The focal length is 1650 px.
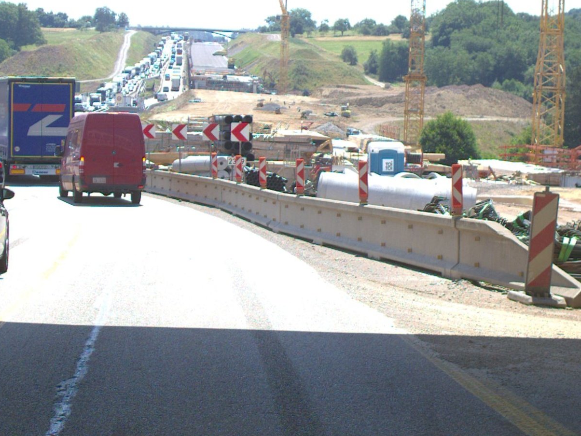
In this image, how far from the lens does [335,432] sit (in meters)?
9.54

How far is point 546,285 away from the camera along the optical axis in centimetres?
1819

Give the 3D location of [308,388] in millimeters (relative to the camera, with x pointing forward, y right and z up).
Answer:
(11289, 120, -1153)

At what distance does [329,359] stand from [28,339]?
8.85 feet

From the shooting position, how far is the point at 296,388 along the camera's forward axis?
1132cm

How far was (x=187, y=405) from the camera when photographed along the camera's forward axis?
1052 centimetres

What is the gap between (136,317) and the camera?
640 inches

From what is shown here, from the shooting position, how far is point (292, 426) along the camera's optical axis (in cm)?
968

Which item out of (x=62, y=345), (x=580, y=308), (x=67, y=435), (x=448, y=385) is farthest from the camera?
(x=580, y=308)

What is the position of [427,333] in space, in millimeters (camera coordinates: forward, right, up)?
(15009, 1232, -1032)

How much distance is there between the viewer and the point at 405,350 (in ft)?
45.0

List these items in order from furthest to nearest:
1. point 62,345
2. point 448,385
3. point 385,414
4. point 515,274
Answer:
1. point 515,274
2. point 62,345
3. point 448,385
4. point 385,414

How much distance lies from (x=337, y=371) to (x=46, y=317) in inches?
182

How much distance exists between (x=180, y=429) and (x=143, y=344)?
4.28 metres

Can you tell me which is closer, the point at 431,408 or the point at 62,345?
the point at 431,408

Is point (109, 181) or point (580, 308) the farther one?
point (109, 181)

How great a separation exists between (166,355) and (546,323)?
4634 millimetres

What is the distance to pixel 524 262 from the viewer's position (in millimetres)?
20030

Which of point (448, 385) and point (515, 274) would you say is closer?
point (448, 385)

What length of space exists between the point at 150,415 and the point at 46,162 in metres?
53.6

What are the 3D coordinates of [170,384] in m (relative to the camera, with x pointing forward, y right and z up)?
(11.37, -0.83, -1.14)

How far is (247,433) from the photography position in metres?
9.39

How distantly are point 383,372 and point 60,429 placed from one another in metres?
3.53
